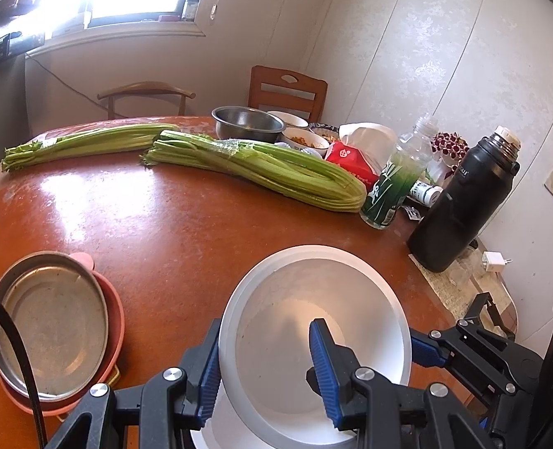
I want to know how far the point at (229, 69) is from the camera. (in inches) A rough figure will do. Estimated at 45 in.
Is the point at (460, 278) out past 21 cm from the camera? yes
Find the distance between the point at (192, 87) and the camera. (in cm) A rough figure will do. About 113 cm from the camera.
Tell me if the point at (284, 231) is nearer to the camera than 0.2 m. no
